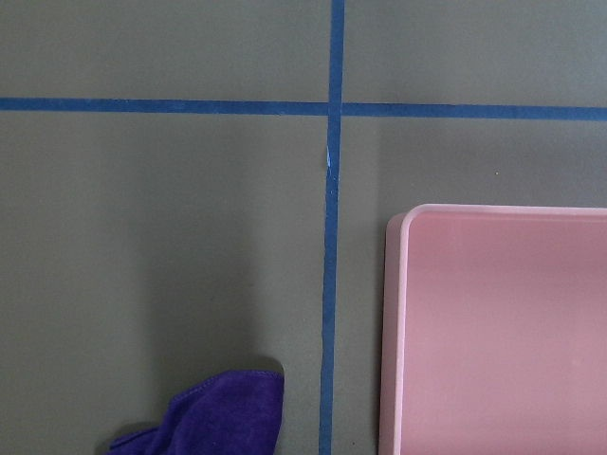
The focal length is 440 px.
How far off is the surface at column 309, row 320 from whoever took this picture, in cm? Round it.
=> 35 cm
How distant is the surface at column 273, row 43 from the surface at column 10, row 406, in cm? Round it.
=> 36 cm
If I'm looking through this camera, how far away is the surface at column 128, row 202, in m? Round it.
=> 0.35 m
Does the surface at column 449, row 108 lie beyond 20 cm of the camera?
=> yes
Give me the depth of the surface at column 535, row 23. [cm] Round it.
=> 33 cm
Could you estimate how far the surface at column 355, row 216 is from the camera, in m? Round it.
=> 0.35 m
